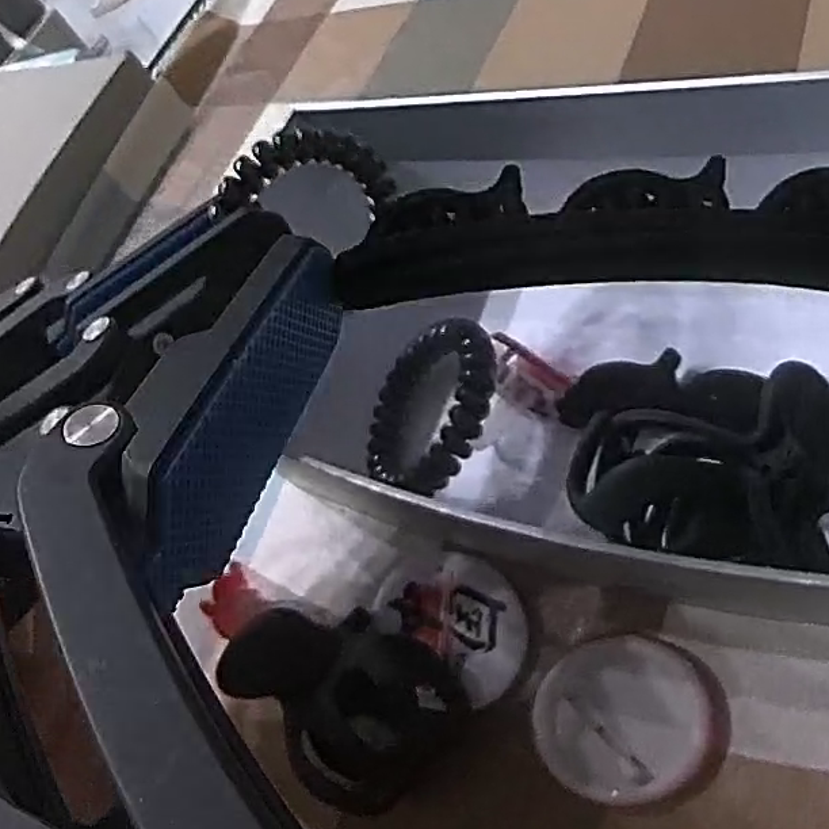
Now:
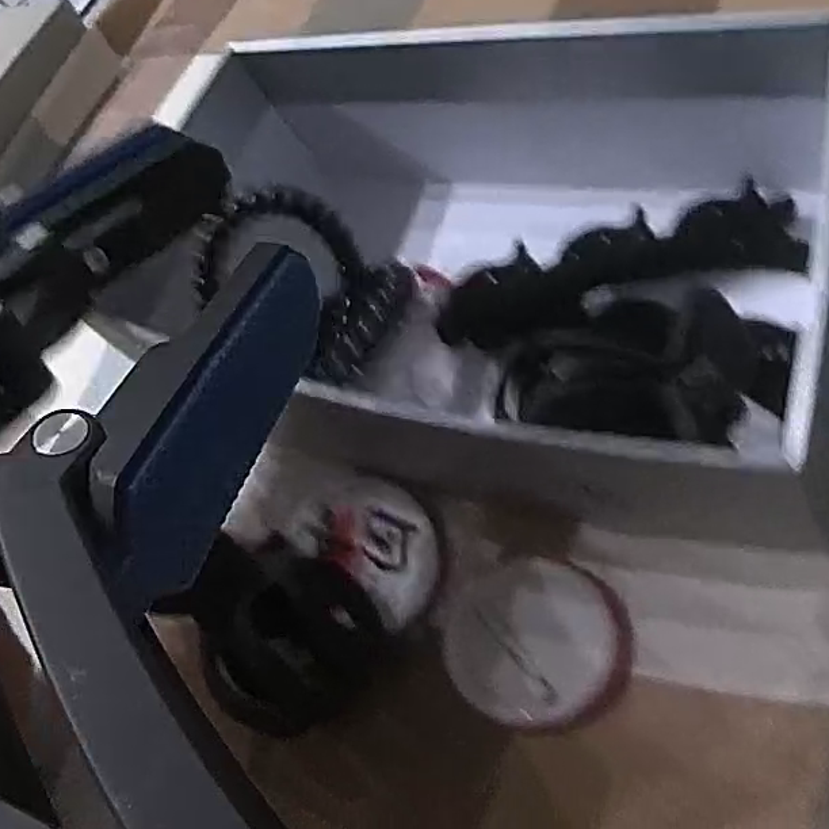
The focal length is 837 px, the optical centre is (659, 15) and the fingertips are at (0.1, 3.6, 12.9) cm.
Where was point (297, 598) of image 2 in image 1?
[380, 679]
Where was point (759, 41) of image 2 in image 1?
out of view
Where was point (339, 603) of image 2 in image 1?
[424, 681]
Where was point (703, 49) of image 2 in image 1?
[784, 100]
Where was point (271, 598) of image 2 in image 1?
[354, 678]
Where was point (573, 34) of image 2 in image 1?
[645, 89]
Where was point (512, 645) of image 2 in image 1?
[604, 725]
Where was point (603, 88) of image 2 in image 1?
[685, 145]
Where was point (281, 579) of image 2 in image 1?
[364, 659]
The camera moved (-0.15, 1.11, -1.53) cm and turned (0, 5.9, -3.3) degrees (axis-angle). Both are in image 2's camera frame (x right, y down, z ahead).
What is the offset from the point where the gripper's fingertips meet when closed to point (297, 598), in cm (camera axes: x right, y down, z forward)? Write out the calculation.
In image 1: (380, 679)
Lens distortion: too large to triangulate
Estimated depth: about 13.3 cm
Right of the camera: about -7.7 cm
Down from the camera: about 12.3 cm
Offset = (right, down, depth) - fingertips = (-7.7, 12.3, 13.3) - (0.1, 3.6, 12.9) = (-7.8, 8.7, 0.4) cm
Between the fingers? no
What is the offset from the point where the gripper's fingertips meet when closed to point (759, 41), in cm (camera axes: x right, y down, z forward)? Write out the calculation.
In image 1: out of view, so can't triangulate
Estimated depth: about 17.8 cm
Right of the camera = (x - centre x) * depth / focal length = (759 - 659) * 17.8 / 837 = 2.1 cm
Down from the camera = (y - centre y) * depth / focal length = (41 - 15) * 17.8 / 837 = 0.6 cm
Offset = (right, down, depth) - fingertips = (2.1, 0.6, 17.8) - (0.1, 3.6, 12.9) = (2.0, -3.0, 4.9) cm
Between the fingers? no
